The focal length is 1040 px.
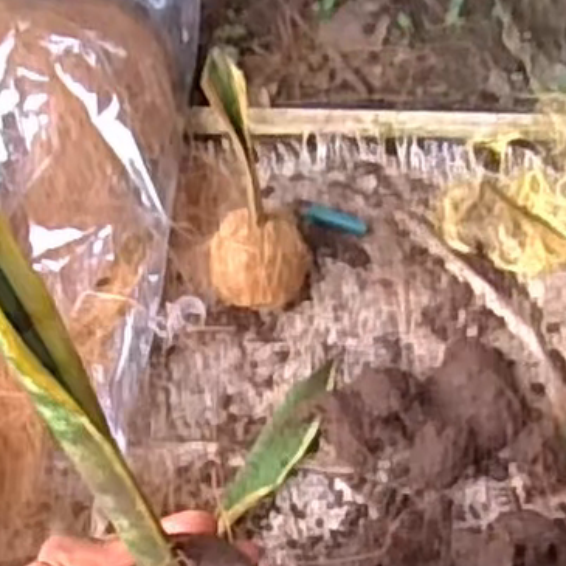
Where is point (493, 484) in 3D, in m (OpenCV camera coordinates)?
(0.153, 0.146, 0.751)

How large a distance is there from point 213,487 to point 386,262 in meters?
0.238

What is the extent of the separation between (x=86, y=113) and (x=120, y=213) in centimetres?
7.7

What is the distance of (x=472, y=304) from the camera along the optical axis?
0.825 meters

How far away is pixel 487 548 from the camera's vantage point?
0.690 m

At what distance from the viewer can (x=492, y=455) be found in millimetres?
752

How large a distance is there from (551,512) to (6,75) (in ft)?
1.687

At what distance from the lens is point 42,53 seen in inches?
31.74

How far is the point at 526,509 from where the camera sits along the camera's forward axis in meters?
0.733

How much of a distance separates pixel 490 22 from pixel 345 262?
0.278m

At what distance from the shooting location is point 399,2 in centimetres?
95.8

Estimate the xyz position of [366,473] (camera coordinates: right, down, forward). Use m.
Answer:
(0.061, 0.138, 0.748)

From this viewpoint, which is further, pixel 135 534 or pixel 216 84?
pixel 216 84

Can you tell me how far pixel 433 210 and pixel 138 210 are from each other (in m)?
0.242

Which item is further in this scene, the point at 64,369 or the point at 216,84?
the point at 216,84

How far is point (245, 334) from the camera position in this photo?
0.809 metres

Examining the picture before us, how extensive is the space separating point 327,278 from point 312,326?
0.144 feet

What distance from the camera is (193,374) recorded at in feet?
2.594

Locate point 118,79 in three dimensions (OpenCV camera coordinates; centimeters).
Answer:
(-12.3, -14.9, 79.7)

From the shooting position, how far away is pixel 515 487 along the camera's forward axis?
747 millimetres
